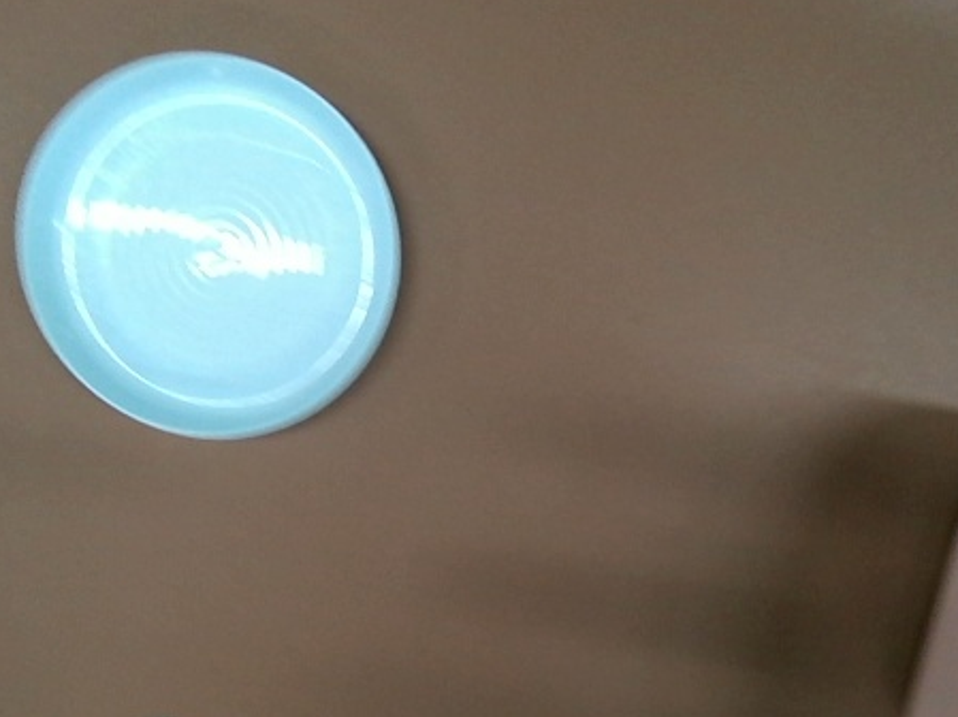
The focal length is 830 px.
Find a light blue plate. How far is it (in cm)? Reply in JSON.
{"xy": [205, 225], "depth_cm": 41.9}
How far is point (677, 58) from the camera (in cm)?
42.2
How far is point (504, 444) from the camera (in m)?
0.449
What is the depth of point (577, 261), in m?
0.435
